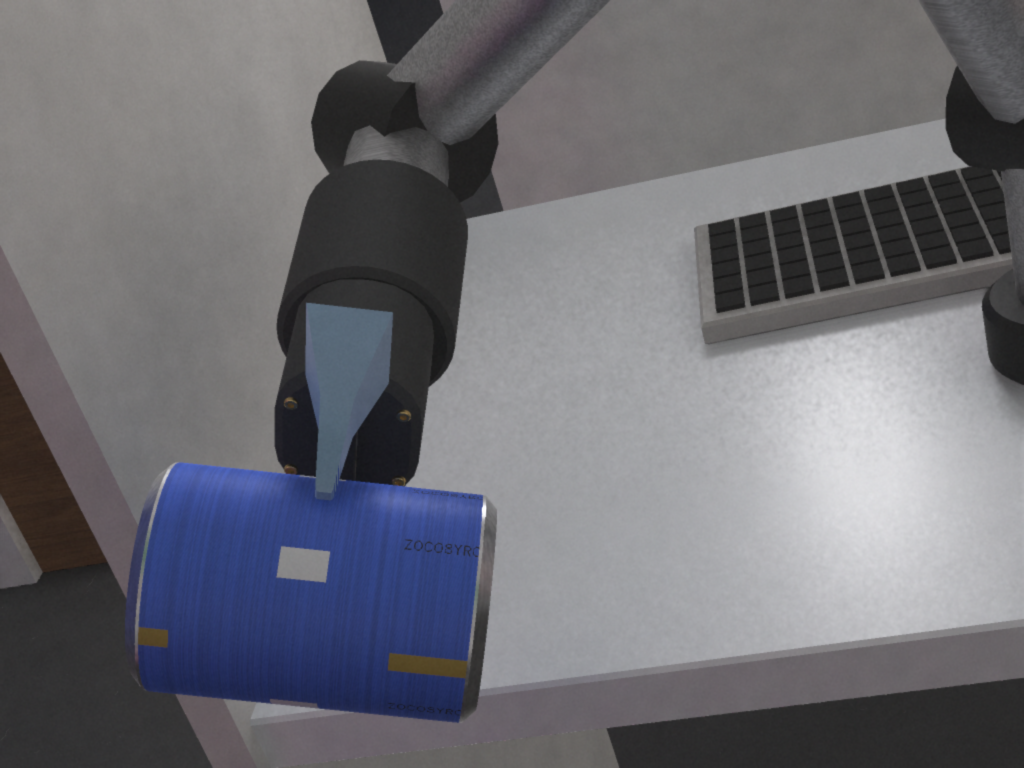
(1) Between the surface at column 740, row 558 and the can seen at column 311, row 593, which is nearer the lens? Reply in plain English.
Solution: That's the can seen at column 311, row 593.
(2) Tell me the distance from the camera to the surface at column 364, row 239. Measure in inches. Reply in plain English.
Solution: 22.4 inches or so.
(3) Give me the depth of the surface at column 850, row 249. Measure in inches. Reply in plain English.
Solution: It's roughly 32.9 inches from the lens.
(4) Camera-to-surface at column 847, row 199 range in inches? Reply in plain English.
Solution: Somewhere near 35.1 inches.
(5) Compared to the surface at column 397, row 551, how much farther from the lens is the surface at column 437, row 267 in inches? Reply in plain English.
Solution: I'd say 4.7 inches.
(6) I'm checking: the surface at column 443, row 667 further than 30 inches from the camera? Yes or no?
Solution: No
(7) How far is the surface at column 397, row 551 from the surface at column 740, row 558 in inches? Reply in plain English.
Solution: It comes to 9.5 inches.
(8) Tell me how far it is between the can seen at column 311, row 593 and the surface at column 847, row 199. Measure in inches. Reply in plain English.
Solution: About 21.3 inches apart.
